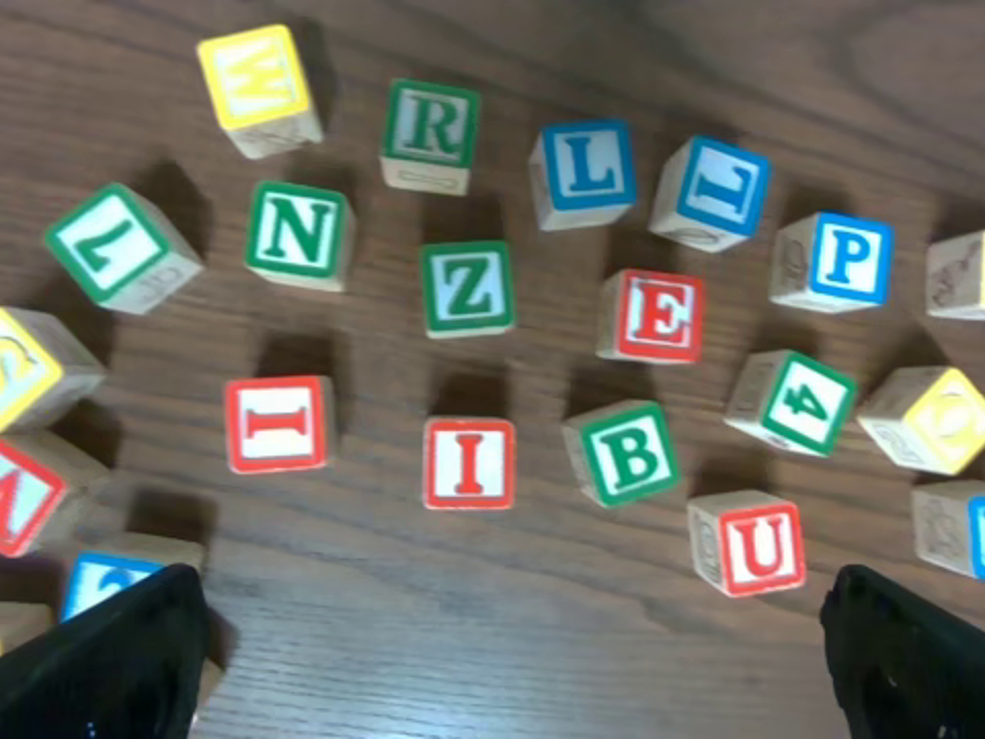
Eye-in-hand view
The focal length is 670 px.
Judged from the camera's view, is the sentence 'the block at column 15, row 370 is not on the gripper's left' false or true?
false
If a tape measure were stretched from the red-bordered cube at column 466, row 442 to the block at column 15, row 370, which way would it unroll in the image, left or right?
left
